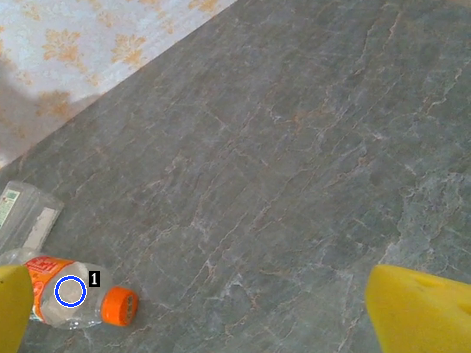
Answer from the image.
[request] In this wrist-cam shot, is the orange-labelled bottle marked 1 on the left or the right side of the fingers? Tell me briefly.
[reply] From what I can see, left.
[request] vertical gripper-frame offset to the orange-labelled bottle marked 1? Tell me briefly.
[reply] Around 17 centimetres down, I think.
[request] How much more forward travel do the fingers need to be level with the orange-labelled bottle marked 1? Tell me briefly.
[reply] Around 15 centimetres forward.
